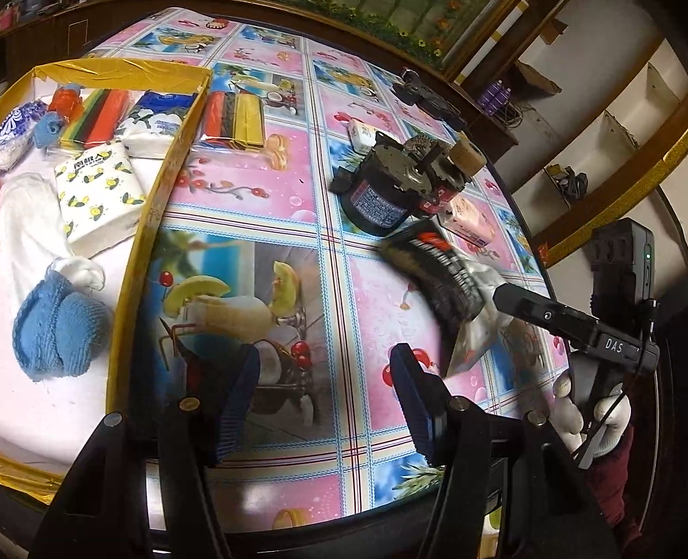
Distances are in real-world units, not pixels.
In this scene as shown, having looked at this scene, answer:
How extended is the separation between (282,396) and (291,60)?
0.468 m

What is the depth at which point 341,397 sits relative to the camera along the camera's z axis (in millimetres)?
151

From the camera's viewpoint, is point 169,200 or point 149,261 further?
point 169,200

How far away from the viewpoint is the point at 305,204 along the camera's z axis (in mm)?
205

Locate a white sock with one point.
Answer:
[31, 225]

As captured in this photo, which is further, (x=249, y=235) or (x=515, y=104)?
(x=515, y=104)

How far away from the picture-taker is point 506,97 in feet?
3.496

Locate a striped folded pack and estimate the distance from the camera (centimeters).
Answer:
[234, 121], 19.2 centimeters

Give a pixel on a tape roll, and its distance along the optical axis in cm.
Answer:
[467, 155], 21.1 cm

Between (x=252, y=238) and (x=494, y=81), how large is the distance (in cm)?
166.3

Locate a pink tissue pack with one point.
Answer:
(470, 220)

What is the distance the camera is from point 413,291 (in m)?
0.218

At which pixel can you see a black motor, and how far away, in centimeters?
(384, 184), 18.6 centimeters

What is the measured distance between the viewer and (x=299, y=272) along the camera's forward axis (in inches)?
6.95

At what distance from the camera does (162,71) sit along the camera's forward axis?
0.525 feet

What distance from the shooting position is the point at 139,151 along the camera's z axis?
142 millimetres

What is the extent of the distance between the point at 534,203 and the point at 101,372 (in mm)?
1602

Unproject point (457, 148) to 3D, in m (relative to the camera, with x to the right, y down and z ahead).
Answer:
(0.104, -0.116, 0.217)

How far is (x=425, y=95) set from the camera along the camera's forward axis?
47.3cm

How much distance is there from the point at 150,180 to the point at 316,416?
182 millimetres

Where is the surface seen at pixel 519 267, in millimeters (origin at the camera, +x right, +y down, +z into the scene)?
(255, -17, 347)

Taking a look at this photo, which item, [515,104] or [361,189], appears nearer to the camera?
[361,189]

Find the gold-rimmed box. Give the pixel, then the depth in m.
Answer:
(157,198), 0.117 m
